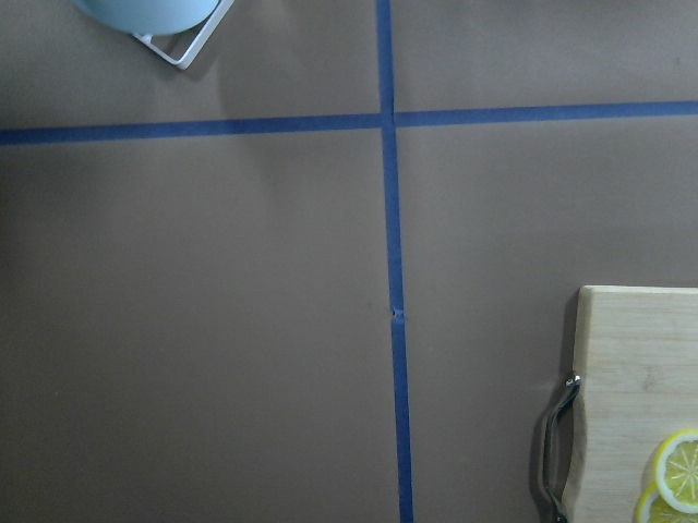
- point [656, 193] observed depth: 36.0 cm.
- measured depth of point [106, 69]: 33.0 cm.
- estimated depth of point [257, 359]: 35.5 cm.
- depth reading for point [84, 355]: 34.8 cm.
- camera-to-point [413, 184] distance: 34.9 cm.
